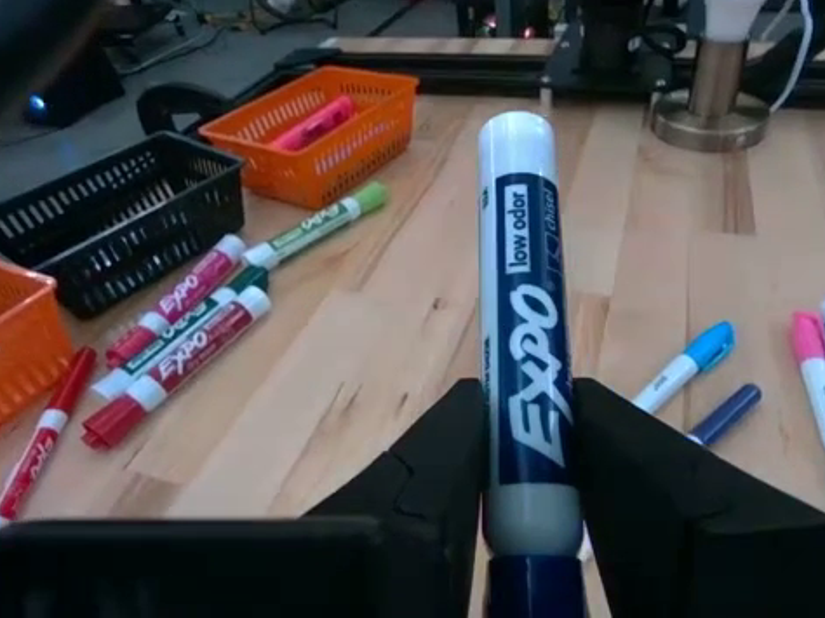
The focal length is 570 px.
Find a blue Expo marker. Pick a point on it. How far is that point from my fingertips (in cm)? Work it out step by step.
Where the fingertips would meet: at (531, 408), depth ~ 11.0 cm
Blue Expo marker: at (517, 340), depth ~ 9.9 cm
Ahead = object depth - fingertip depth = 9.9 - 11.0 = -1.1 cm
Right of the fingertips ~ -0.3 cm
Down from the fingertips ~ -1.4 cm
Straight-line distance = sqrt(ahead**2 + right**2 + down**2) = sqrt((-1.1)**2 + (-0.3)**2 + (-1.4)**2) = 1.8 cm
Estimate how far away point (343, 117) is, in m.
0.518
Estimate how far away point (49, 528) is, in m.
0.035
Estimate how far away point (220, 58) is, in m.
3.586
